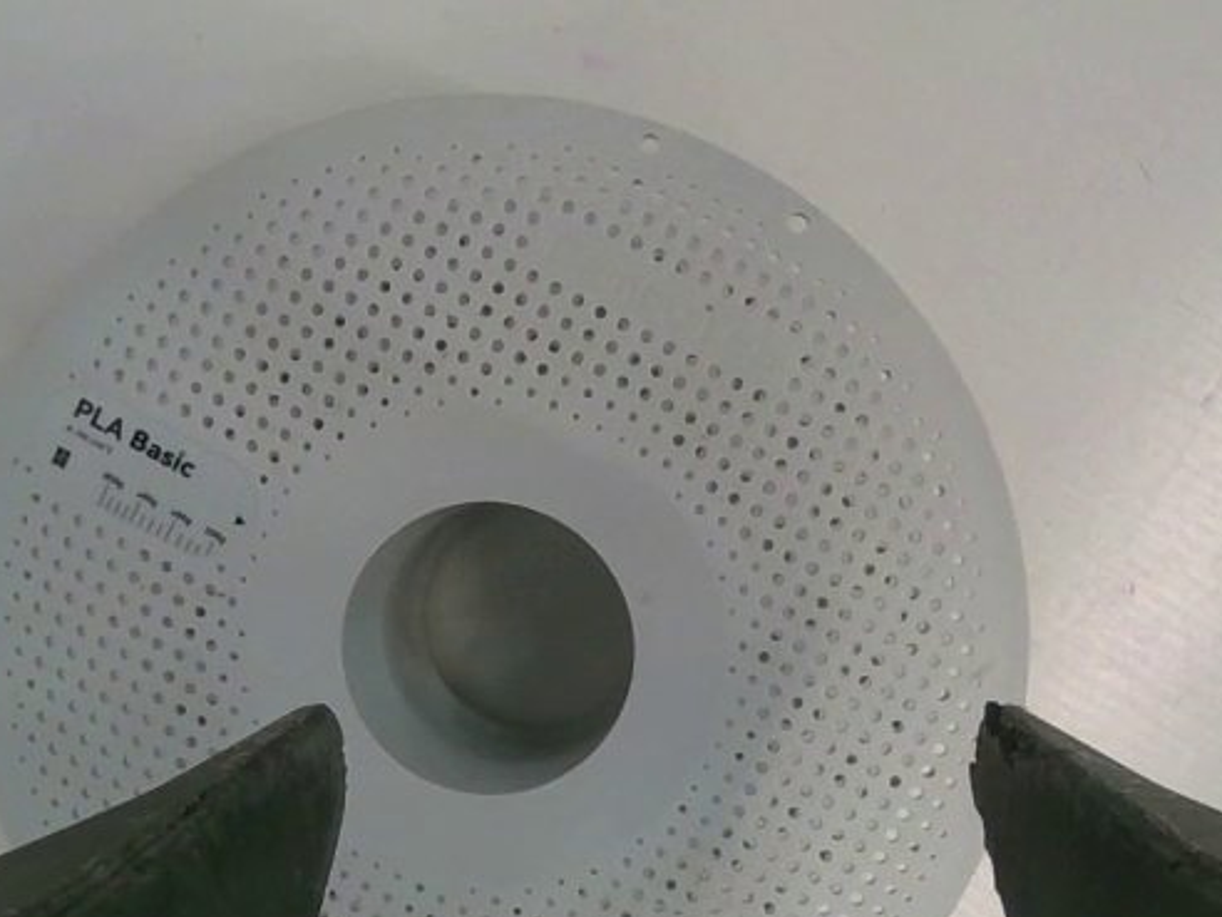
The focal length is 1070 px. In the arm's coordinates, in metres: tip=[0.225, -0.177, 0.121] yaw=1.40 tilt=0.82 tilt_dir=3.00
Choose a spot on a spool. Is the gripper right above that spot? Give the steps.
Spool: at (728, 374)
Going straight down, the gripper lands at: (668, 681)
Error right in the image ≈ 0.012 m
Error up in the image ≈ 0.056 m
Image right, in the arm's axes = (cos(yaw), sin(yaw)) = (cos(1.40), sin(1.40)) = (0.170, 0.985)
Image up, in the arm's axes = (-sin(yaw), cos(yaw)) = (-0.985, 0.170)
Move = error right × image right + error up × image up = 0.012 × (0.170, 0.985) + 0.056 × (-0.985, 0.170) = (-0.053, 0.021) m
New position = tip + move = (0.225, -0.177) + (-0.053, 0.021) = (0.172, -0.156) m
Length of the move = √((-0.053)² + 0.021²) = 0.057 m
Lined up (within 0.02 m)? 0.057 ≥ 0.02, so no
